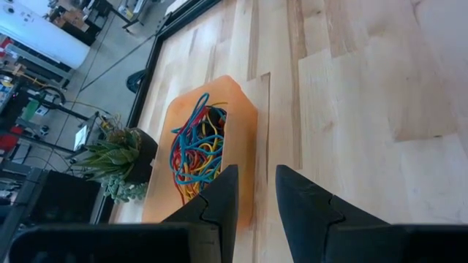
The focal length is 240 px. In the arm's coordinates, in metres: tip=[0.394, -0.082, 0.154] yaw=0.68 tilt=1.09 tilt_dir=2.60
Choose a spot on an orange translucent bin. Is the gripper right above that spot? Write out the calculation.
Orange translucent bin: at (163, 203)
Going straight down, the gripper lands at: (339, 236)
Gap right in the picture: about -0.205 m
Gap up in the picture: about 0.062 m
Picture right, in the arm's axes = (cos(yaw), sin(yaw)) = (cos(0.68), sin(0.68)) = (0.778, 0.629)
Picture up, in the arm's axes = (-sin(yaw), cos(yaw)) = (-0.629, 0.778)
Move = gap right * picture right + gap up * picture up = -0.205 * (0.778, 0.629) + 0.062 * (-0.629, 0.778) = (-0.198, -0.081) m
New position = tip + move = (0.394, -0.082) + (-0.198, -0.081) = (0.196, -0.163) m
Distance to move = sqrt((-0.198)^2 + (-0.081)^2) = 0.214 m
Lined up (within 0.02 m)? 0.214 >= 0.02, so no
